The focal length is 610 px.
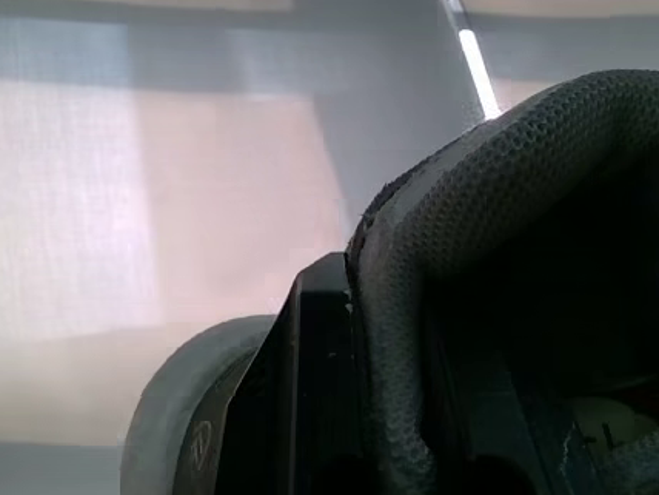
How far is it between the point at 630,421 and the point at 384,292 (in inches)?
1.56

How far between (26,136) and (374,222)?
348mm

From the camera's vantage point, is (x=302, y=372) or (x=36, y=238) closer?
(x=302, y=372)

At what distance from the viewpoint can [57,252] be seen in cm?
35.6

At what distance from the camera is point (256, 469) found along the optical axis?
0.201 ft

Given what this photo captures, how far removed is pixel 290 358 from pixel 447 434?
0.061ft

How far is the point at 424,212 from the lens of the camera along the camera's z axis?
7.0 centimetres

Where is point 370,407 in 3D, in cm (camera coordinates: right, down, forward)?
(0.4, 1.7, 6.7)

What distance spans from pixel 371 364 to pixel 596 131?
0.122 ft

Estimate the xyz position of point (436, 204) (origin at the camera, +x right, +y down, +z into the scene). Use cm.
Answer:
(1.2, -0.5, 7.0)

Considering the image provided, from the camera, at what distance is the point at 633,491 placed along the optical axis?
0.07 m

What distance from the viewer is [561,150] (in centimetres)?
6.9

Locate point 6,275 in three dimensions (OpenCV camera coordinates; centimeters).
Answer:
(-18.7, 1.6, 34.5)

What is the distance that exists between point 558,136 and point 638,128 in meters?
0.01

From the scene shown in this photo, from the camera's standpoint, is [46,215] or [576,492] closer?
[576,492]

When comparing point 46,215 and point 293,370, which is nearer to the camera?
point 293,370

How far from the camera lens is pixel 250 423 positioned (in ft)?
0.21

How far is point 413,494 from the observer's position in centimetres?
6.4

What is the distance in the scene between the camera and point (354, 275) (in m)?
0.08

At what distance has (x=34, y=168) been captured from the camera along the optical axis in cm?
36.0

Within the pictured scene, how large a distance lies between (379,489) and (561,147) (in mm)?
43
